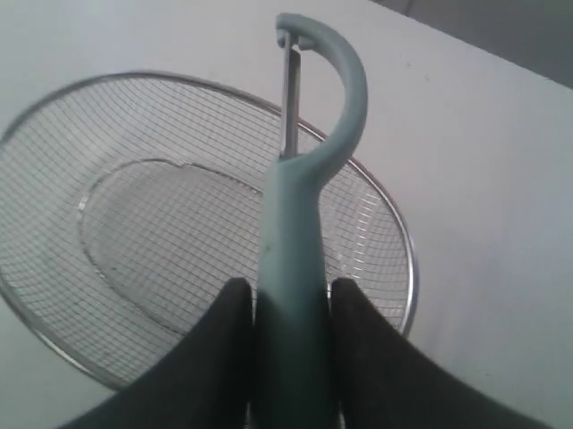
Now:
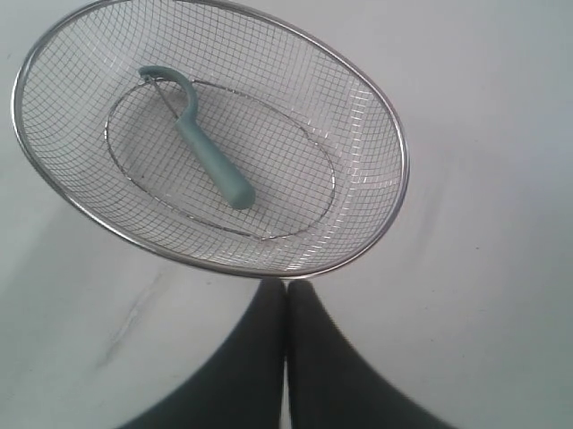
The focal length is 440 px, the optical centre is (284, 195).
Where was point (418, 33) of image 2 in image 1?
[429, 131]
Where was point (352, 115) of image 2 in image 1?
[357, 217]
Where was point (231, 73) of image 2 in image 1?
[228, 158]
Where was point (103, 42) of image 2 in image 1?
[92, 118]
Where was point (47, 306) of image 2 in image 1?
out of view
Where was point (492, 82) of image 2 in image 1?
[508, 190]
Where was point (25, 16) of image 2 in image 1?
[15, 79]
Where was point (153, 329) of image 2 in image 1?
out of view
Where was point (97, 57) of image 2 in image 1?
[82, 133]
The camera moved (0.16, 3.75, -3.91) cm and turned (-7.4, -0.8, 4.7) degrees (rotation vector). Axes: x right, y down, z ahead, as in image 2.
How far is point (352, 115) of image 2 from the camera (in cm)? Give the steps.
Match in image 1: (357, 217)
Lens distortion: small
Without the rotation = (357, 217) rotated by (7.4, 0.8, -4.7) degrees = (363, 154)
Shift in y = 154 - 115 = 39 px
Pixels from centre = 154 - 195 = -41 px
Depth = (focal length · move down - pixels from centre · move ahead) / shift = (440 · 3.75 - (-41) · (-3.91)) / 39 = (1650 - 160.31) / 39 = 1489.69 / 39 = 38.2 cm
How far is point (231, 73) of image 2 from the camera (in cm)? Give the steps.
Match in image 1: (228, 158)
Lens distortion: small
Without the rotation = (228, 158) rotated by (7.4, 0.8, -4.7) degrees = (228, 105)
Shift in y = 105 - 73 = 32 px
Pixels from centre = 105 - 195 = -90 px
Depth = (focal length · move down - pixels from centre · move ahead) / shift = (440 · 3.75 - (-90) · (-3.91)) / 32 = (1650 - 351.9) / 32 = 1298.1 / 32 = 40.6 cm
